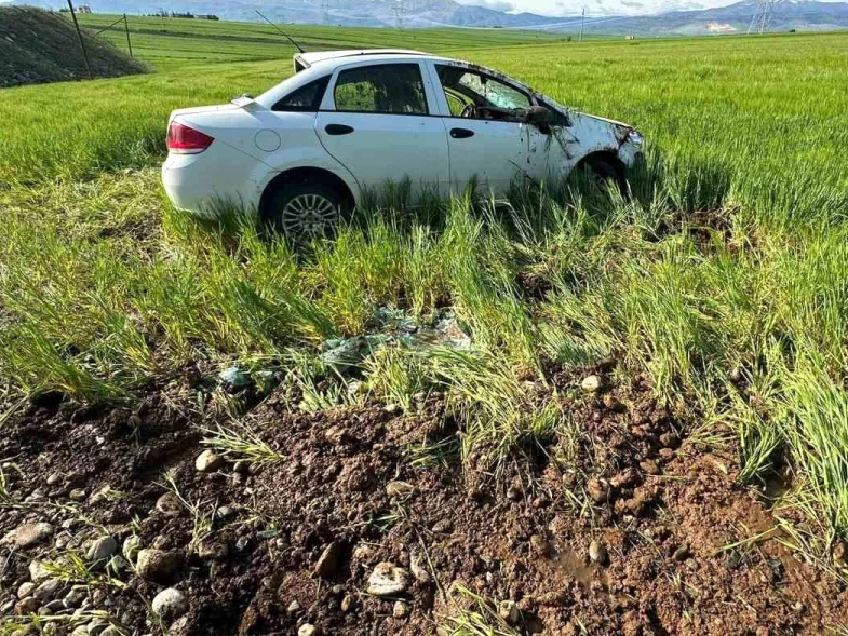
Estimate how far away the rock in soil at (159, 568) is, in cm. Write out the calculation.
Opposite edges: (134, 566), (184, 565)
Actual size ≈ 17.4 cm
Apparent size = √((184 - 134)² + (566 - 565)²) = 50 px
Focal length ≈ 560 px
Distance = focal length · actual size / apparent size = 560 · 17.4 / 50 = 194.9 cm
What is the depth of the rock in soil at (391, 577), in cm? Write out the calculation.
Opposite edges: (367, 580), (410, 580)
Actual size ≈ 15.1 cm
Apparent size = 410 - 367 = 43 px
Distance = focal length · actual size / apparent size = 560 · 15.1 / 43 = 196.7 cm
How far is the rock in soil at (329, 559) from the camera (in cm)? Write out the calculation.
Opposite edges: (339, 539), (323, 579)
Actual size ≈ 15.6 cm
Apparent size = √((339 - 323)² + (579 - 539)²) = 43 px
Distance = focal length · actual size / apparent size = 560 · 15.6 / 43 = 203.2 cm
